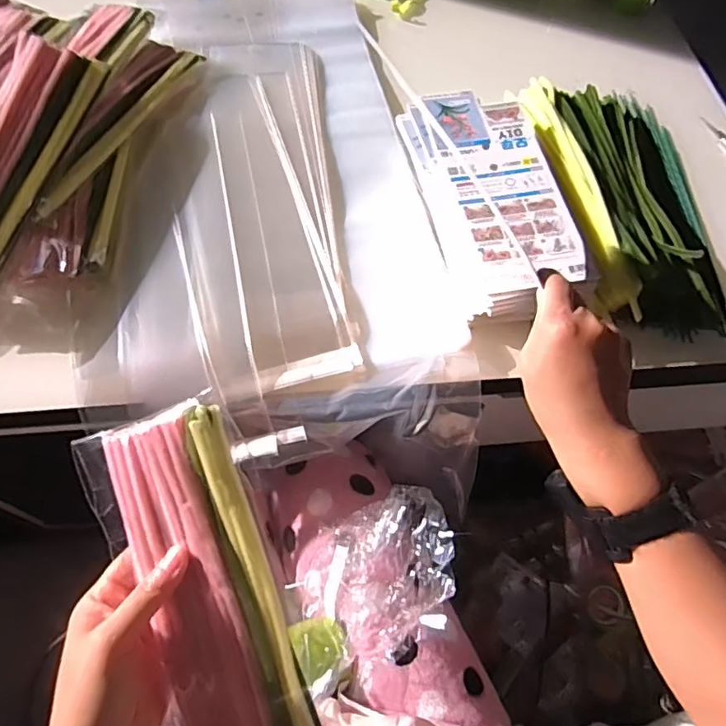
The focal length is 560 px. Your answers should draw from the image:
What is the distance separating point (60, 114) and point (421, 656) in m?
0.64

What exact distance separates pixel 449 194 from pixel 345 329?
0.595 ft

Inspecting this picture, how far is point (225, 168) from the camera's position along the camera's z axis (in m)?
0.62

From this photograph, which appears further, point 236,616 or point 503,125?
point 503,125

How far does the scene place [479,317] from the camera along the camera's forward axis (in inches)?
20.77

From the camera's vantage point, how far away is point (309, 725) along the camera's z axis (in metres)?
0.31

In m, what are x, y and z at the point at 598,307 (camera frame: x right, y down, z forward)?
(0.227, -0.053, 0.531)

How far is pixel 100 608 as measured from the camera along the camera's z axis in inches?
12.22

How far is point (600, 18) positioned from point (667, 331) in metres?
0.62

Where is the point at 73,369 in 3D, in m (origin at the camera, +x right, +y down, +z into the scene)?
(-0.265, 0.006, 0.517)

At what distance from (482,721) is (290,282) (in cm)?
43.8

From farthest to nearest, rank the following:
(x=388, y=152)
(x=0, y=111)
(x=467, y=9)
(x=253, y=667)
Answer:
(x=467, y=9)
(x=388, y=152)
(x=0, y=111)
(x=253, y=667)

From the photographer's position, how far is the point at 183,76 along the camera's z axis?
2.268 feet

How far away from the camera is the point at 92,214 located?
1.932 ft

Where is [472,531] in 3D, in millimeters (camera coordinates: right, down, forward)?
(196, 299, 984)

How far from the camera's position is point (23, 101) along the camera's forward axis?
0.57 metres

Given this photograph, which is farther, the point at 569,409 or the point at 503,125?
the point at 503,125

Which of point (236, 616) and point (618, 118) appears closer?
point (236, 616)

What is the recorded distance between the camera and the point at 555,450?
36.3cm

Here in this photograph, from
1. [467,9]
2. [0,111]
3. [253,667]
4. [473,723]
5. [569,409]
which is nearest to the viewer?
[253,667]

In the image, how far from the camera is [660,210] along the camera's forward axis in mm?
605

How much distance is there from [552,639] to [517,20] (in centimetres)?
94.2

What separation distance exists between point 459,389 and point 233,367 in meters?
0.21
